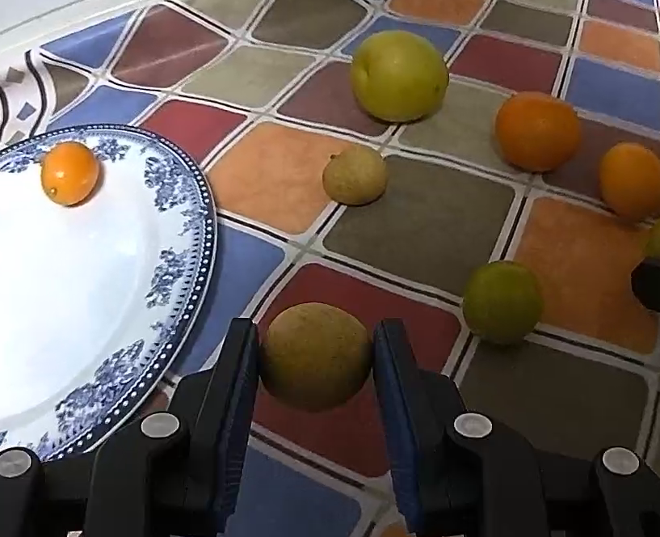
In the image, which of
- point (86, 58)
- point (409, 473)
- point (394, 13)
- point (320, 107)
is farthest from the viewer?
point (394, 13)

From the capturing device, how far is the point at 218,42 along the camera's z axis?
0.332 metres

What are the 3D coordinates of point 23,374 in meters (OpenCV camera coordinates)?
(-0.126, 0.048, 0.175)

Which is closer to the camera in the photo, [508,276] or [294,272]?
[508,276]

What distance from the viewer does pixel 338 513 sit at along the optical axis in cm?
14.2

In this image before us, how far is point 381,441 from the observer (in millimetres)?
155

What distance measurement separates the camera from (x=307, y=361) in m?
0.115

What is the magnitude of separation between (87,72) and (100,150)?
0.367 ft

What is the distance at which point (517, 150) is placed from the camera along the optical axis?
213 mm

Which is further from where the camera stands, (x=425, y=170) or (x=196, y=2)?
(x=196, y=2)

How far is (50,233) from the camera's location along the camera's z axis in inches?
8.91

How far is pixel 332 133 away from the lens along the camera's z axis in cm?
25.7

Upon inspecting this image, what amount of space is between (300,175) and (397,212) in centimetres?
5.3

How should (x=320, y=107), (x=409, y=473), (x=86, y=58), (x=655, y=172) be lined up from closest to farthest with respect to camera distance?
(x=409, y=473) → (x=655, y=172) → (x=320, y=107) → (x=86, y=58)

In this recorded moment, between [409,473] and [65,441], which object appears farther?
[65,441]

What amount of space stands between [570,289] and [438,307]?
5.6 centimetres

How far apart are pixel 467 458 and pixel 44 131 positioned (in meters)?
0.333

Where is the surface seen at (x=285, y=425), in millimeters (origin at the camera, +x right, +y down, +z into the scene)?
(-15, 53, 162)

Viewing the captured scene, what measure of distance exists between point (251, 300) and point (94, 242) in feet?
0.291

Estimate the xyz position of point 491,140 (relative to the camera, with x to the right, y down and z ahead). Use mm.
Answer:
(84, -65, 242)

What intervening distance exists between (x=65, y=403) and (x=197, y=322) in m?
0.062

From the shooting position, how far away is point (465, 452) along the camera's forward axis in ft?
0.248

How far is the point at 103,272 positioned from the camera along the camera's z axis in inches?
8.13
